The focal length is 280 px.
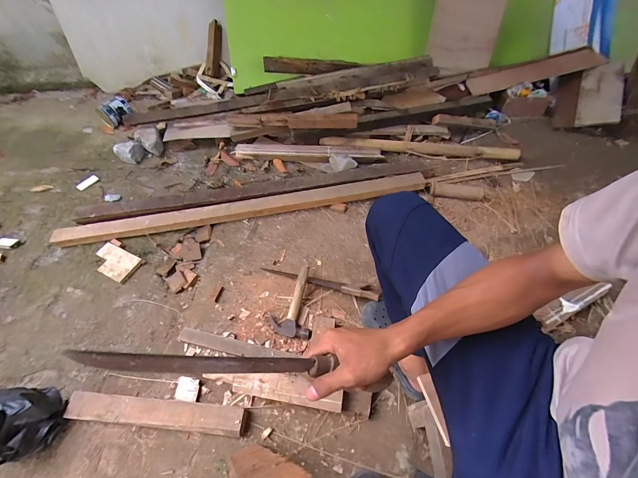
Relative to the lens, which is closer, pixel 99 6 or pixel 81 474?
pixel 81 474

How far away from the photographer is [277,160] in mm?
1213

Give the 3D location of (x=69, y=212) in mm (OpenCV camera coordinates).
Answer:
(-966, -101, 1098)

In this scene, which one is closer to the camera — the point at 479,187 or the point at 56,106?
the point at 479,187

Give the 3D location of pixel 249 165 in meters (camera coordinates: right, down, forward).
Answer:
(-0.295, -0.310, 1.204)

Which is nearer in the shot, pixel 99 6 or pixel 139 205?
pixel 139 205

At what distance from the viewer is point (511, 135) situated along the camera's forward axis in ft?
4.78

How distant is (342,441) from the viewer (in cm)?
68.7

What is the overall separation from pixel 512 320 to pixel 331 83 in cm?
119.7

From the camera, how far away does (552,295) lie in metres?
0.38

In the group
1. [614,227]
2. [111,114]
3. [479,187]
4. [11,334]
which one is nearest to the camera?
[614,227]

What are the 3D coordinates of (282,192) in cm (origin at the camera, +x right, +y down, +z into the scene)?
(-13.9, -17.7, 108.4)

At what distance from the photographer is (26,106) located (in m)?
1.50

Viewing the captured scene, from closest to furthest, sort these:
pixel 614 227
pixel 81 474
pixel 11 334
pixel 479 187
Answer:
pixel 614 227 < pixel 81 474 < pixel 11 334 < pixel 479 187

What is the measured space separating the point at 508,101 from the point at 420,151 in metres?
0.68

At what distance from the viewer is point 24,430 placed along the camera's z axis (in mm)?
638

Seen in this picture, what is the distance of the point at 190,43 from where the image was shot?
4.639 ft

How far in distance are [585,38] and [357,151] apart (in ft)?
6.15

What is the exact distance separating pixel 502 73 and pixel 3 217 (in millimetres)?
2356

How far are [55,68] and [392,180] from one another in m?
1.90

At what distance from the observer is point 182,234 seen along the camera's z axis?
104.7cm

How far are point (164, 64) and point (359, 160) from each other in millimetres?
1192

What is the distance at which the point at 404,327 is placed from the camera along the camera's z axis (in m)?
0.36
